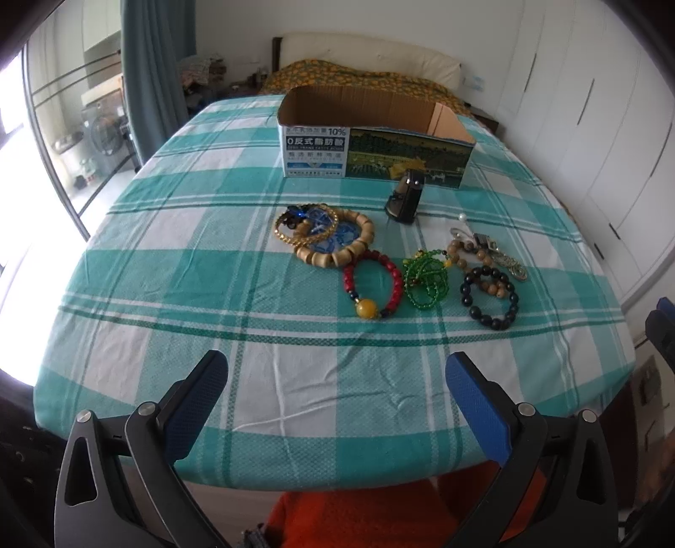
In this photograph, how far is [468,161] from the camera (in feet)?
1.065

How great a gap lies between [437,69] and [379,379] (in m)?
2.668

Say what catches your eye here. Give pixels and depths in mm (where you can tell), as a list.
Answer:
- table (158,358): 181 mm
- large wooden bead bracelet (338,243)
- black bead bracelet (490,297)
- green bead strand (426,278)
- dark stand (405,196)
- yellow bead (366,308): 216 mm

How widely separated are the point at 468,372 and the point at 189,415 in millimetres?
105

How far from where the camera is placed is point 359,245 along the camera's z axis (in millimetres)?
249

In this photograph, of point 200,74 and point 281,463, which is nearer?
point 281,463

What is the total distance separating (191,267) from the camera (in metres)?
0.241

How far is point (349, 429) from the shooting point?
166mm

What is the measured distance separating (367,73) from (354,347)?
231.5cm

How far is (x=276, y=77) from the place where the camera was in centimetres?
160.1

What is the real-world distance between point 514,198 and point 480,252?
0.733ft

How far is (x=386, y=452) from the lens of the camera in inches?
6.12

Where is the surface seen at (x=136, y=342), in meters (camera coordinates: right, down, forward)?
(-0.184, 0.059, 0.185)

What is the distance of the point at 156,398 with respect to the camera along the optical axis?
159 mm

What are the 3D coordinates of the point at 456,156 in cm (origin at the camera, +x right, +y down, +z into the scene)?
(17.4, -17.7, 31.7)

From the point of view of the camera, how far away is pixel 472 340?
214 millimetres

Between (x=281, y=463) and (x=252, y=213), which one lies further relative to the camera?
(x=252, y=213)

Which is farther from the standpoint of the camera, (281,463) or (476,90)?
(476,90)
